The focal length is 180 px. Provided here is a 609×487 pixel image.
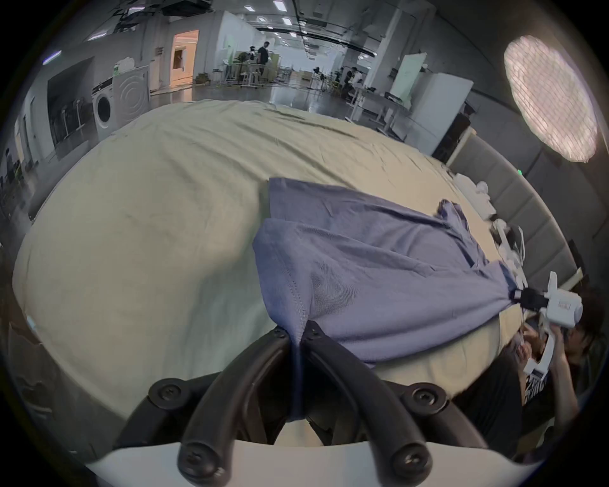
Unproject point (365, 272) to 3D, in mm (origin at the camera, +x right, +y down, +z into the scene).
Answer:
(77, 36, 219)

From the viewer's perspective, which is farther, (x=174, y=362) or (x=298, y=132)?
(x=298, y=132)

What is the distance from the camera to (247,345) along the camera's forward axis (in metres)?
0.152

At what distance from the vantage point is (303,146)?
0.432 meters

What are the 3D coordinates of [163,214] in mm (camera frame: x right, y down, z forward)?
(-210, -44, 213)

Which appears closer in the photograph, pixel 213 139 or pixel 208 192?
pixel 208 192

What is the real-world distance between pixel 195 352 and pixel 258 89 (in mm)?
5600

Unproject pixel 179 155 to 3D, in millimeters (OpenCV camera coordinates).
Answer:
(-278, -197, 304)

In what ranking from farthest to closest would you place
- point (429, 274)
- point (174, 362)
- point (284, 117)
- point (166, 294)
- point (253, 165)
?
point (284, 117) → point (253, 165) → point (429, 274) → point (166, 294) → point (174, 362)

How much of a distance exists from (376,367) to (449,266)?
24.9 cm

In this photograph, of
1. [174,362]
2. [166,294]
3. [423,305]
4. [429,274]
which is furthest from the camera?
[429,274]

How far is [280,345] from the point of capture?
0.078m

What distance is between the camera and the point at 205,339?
14.4 cm

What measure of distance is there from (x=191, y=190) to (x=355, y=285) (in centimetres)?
28.6

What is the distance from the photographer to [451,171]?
3.093 ft

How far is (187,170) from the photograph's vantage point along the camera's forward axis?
27.8 centimetres

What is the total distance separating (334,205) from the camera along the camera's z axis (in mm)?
286

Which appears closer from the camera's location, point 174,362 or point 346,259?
point 174,362

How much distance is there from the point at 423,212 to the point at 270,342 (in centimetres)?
47.4

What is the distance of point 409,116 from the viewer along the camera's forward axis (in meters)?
2.687

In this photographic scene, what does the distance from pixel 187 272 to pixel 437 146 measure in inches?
129.17

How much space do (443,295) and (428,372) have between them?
0.121m

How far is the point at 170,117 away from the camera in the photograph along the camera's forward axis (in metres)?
0.463
